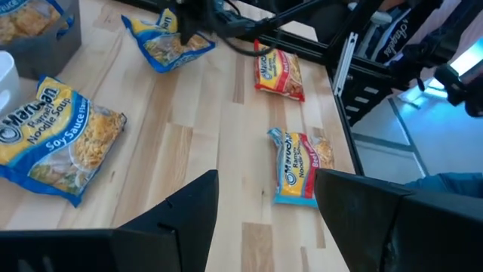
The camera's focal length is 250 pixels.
**Which direction should a lid resting on the round logo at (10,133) be shifted in the image to cover the blue-yellow packet at (304,154) instead, left or right?**
right

**Cropping steadily from the left border, which object starts losing pixels first: the round logo or the blue-yellow packet at (304,154)?**
the round logo

**Would the round logo lead if the round logo and the blue-yellow packet at (304,154) got reeled in toward the camera together?**
yes

